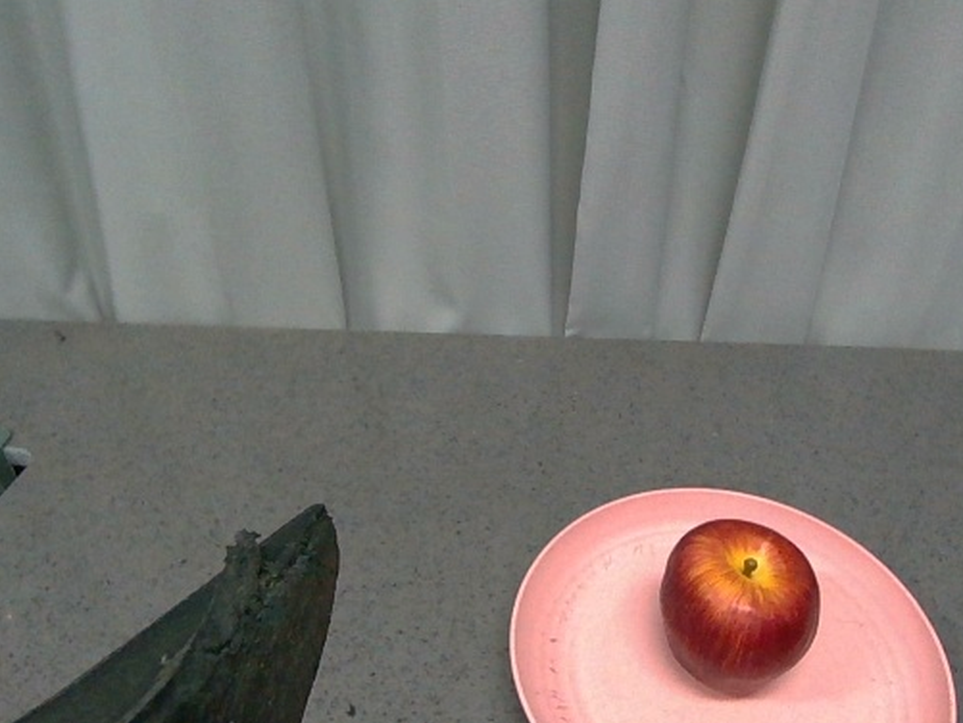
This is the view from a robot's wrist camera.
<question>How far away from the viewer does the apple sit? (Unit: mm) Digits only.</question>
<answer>358</answer>
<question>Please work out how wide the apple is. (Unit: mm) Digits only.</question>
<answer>78</answer>
